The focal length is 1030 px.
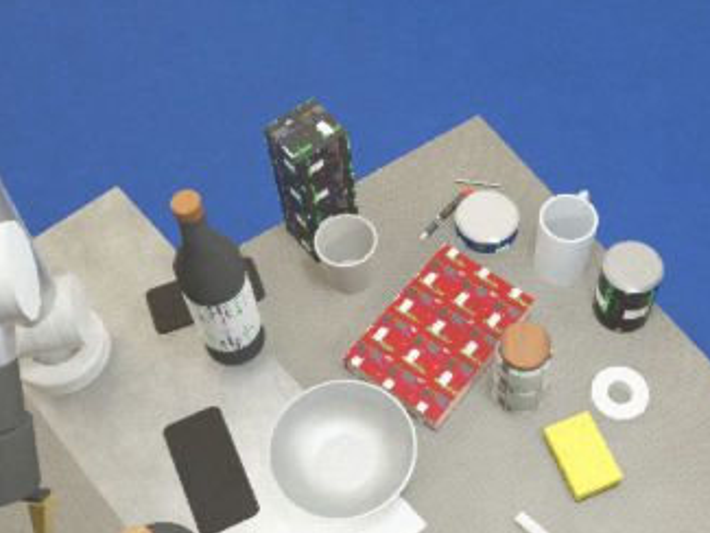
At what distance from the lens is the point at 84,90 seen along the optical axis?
2708 millimetres

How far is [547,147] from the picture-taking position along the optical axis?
250.6cm

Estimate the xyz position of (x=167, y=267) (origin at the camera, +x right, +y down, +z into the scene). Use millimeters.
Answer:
(-248, 1, 1398)

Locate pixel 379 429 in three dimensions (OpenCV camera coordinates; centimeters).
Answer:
(2.9, 19.4, 124.1)

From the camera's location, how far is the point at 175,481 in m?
1.239

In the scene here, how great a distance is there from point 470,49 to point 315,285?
150.2 cm

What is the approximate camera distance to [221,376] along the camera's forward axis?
1306mm

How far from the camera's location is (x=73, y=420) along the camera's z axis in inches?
50.83

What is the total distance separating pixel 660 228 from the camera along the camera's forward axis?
2357 mm

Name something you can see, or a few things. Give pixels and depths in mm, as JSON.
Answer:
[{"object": "box", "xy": [311, 171], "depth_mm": 1228}, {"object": "book", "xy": [438, 335], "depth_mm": 1278}]

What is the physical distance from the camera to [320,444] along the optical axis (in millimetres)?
1243

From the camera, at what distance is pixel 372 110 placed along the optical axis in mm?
2607
